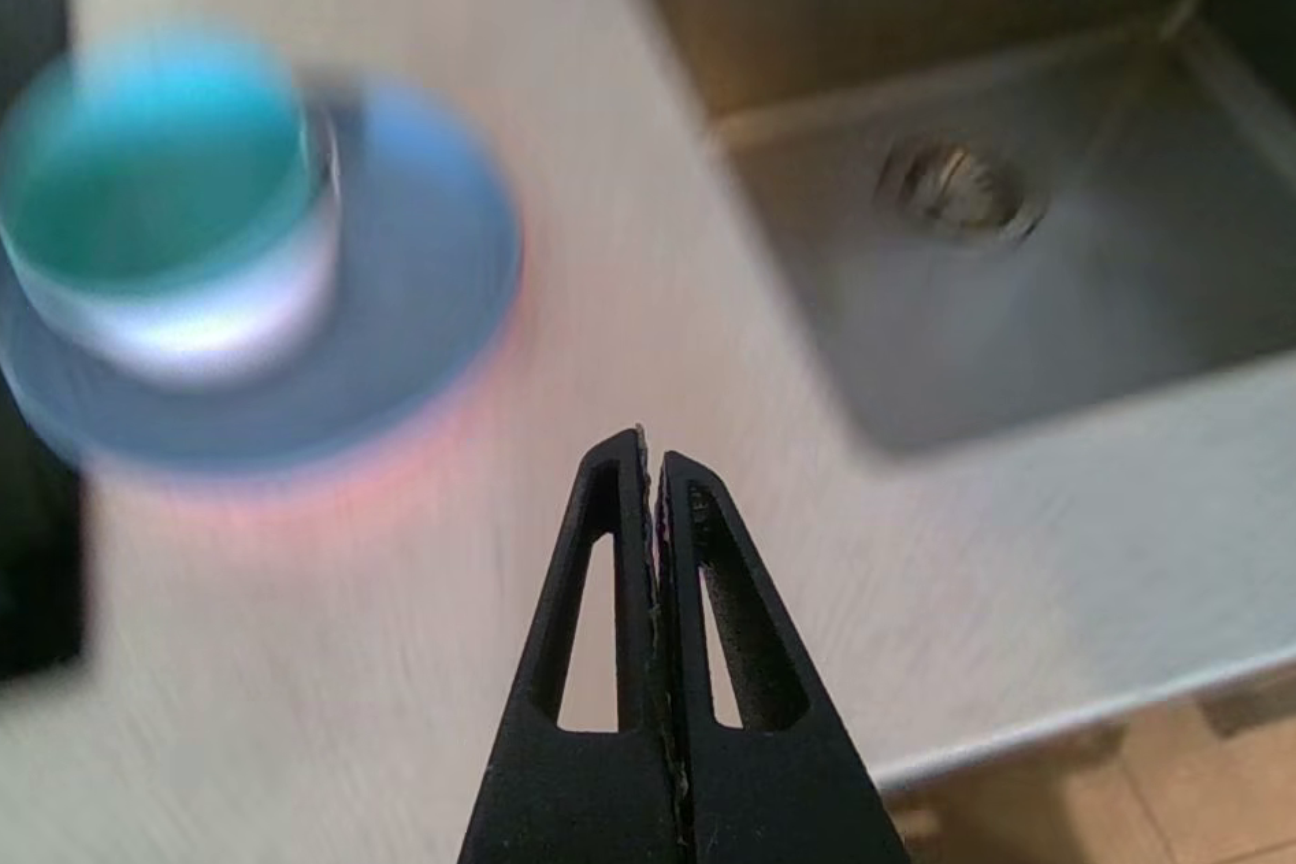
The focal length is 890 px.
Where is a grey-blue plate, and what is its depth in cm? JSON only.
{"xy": [429, 217], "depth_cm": 37.6}
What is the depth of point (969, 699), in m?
0.289
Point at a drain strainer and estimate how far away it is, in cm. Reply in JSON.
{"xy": [958, 189], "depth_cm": 64.2}
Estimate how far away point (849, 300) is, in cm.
60.9
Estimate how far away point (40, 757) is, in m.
0.307
